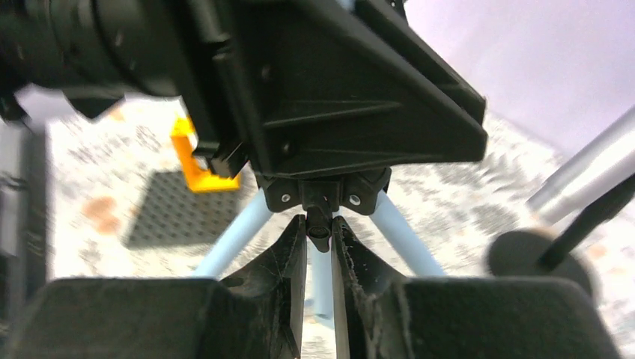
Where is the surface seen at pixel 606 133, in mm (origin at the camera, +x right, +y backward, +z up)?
(200, -224, 35)

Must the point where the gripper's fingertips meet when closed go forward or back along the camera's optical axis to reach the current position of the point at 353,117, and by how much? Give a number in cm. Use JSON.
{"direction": "back", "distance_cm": 3.5}

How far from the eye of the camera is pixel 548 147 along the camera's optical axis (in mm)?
531

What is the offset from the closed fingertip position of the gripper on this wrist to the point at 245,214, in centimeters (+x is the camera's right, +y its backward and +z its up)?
(-3.6, -1.0, 0.3)

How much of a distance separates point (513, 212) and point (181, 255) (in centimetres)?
42.5

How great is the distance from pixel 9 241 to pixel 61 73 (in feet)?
1.241

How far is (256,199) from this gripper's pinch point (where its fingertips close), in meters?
0.033

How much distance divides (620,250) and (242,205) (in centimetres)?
47.2

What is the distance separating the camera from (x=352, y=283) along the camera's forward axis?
7.2 cm

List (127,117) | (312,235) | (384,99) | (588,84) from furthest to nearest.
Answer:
(127,117) > (588,84) > (312,235) > (384,99)

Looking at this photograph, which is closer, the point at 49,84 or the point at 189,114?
the point at 189,114

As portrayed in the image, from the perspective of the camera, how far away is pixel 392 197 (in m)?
0.446

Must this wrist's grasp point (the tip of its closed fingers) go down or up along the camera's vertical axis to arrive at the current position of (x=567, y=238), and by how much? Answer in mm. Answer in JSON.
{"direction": "down", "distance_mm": 35}

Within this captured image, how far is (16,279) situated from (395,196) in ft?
1.501

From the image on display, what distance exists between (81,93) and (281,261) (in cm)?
13.1

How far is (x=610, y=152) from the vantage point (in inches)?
8.54

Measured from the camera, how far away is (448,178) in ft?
1.561

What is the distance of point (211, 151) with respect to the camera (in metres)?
0.118

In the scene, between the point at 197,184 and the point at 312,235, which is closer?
the point at 312,235

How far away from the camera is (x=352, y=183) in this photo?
0.142m

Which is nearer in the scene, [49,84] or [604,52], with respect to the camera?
[49,84]

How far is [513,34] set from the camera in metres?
0.518

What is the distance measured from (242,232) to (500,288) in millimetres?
140

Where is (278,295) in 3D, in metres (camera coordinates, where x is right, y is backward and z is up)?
(-0.008, -0.062, -0.022)

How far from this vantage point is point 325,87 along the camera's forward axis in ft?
0.358

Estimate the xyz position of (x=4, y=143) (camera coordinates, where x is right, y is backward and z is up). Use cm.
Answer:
(-52.0, -52.8, 6.6)

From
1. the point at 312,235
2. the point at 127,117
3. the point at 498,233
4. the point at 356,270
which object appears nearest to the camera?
the point at 356,270
